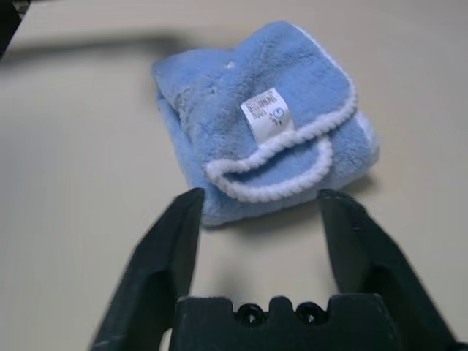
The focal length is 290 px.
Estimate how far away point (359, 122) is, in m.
0.17
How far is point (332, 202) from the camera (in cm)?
10.9
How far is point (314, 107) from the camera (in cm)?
17.1
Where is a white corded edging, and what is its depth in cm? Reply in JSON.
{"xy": [280, 191], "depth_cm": 15.5}
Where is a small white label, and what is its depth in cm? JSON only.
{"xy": [265, 114], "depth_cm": 16.4}
